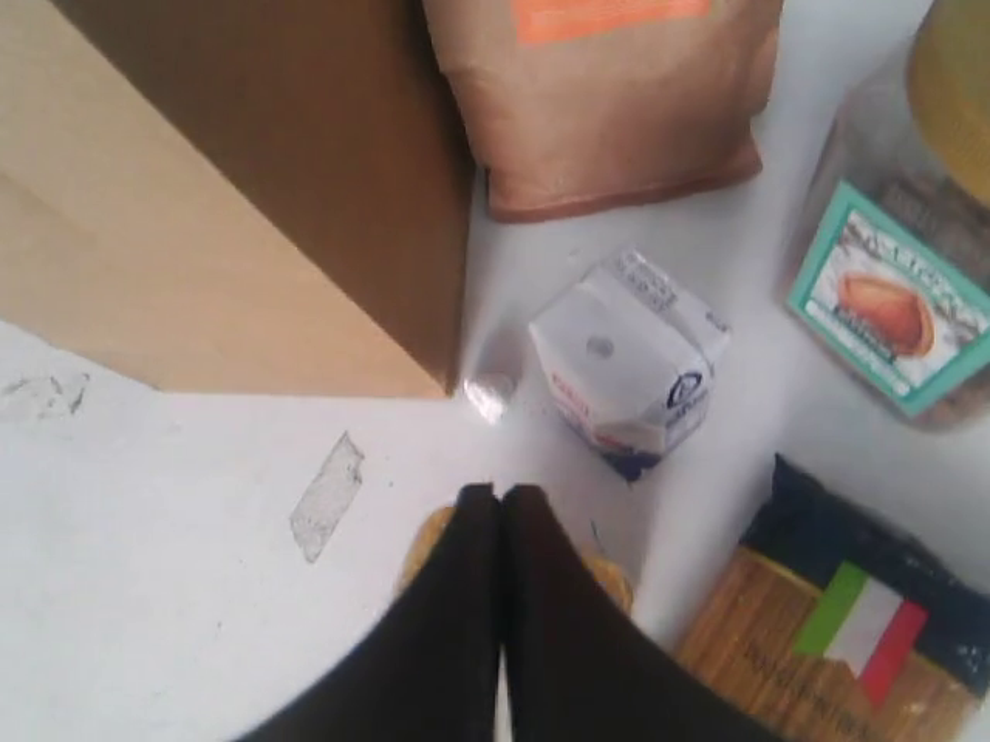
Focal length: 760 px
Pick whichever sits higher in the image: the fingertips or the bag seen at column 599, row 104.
The bag seen at column 599, row 104.

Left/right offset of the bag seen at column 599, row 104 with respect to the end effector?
1.5in to the right.

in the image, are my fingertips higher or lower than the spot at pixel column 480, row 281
Lower.

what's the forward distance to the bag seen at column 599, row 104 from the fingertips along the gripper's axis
About 7.6in.

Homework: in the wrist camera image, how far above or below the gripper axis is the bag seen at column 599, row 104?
2.1in up.

